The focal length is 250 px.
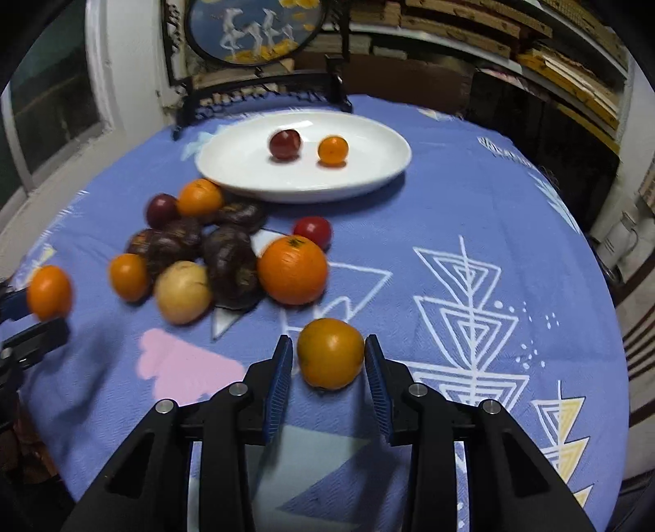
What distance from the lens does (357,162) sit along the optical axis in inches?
11.04

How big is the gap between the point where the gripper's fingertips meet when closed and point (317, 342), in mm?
21

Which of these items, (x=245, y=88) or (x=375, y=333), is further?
(x=245, y=88)

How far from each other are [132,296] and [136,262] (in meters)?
0.025

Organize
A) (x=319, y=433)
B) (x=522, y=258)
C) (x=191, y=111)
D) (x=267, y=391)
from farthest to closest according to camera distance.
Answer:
(x=191, y=111) > (x=522, y=258) > (x=319, y=433) > (x=267, y=391)

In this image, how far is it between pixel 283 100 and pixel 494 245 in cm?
53.0

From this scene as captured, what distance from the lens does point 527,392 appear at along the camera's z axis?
0.119 meters

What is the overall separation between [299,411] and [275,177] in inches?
9.06

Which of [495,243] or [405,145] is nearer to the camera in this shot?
[495,243]

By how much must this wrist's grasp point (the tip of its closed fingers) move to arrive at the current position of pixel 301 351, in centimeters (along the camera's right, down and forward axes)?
(-1.4, -0.1, -1.3)

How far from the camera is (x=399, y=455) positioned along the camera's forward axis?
0.105 metres

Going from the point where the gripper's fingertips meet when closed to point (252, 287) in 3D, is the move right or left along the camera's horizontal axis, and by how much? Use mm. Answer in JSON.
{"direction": "left", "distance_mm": 50}

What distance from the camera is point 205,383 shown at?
12.7cm

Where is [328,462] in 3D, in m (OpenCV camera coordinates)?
(-0.001, 0.093, 0.103)

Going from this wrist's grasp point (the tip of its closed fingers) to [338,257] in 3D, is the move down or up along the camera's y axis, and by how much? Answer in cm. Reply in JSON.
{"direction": "up", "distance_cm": 5.2}

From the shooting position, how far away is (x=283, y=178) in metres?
0.254

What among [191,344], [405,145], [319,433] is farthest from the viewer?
[405,145]

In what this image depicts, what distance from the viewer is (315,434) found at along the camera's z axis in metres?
0.113

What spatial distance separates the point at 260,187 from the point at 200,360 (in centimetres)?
13.7

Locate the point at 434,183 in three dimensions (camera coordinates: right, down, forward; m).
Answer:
(0.127, -0.114, 0.272)

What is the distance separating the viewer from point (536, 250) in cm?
20.6

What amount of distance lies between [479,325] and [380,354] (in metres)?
0.101

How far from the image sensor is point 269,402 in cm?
7.4

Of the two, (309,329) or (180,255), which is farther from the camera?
(180,255)

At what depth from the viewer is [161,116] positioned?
994 mm

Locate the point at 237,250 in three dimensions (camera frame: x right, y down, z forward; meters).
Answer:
(-0.057, -0.017, 0.147)

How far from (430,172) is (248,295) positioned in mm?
274
